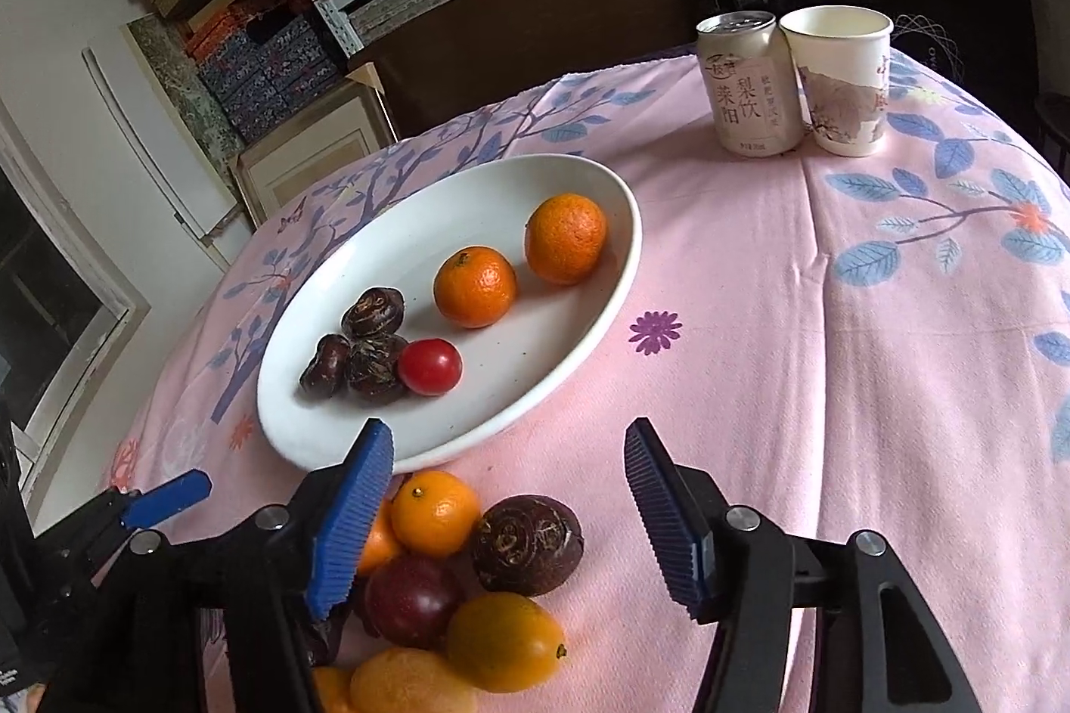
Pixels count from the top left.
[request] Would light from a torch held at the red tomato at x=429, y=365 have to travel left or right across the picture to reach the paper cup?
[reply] Right.
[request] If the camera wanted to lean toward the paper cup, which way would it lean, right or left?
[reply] Right.
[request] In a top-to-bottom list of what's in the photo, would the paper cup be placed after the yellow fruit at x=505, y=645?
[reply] No.
